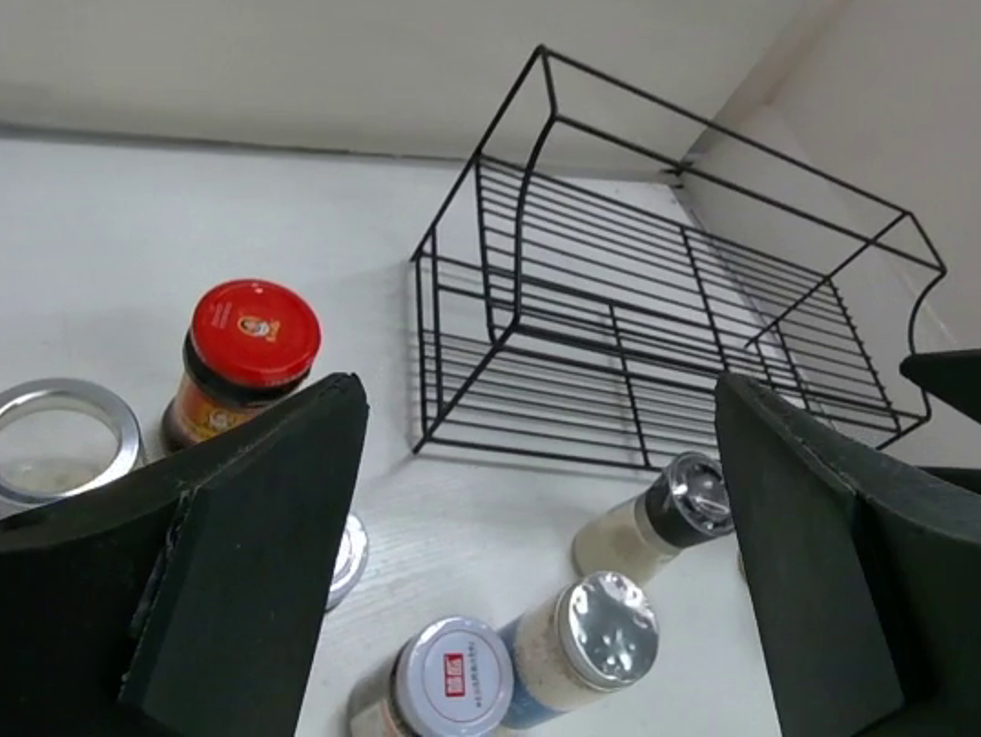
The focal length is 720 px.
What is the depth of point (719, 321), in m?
0.881
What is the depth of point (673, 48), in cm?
83.4
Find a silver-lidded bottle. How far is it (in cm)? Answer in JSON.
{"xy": [584, 646], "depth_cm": 35.3}
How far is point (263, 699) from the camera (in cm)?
9.9
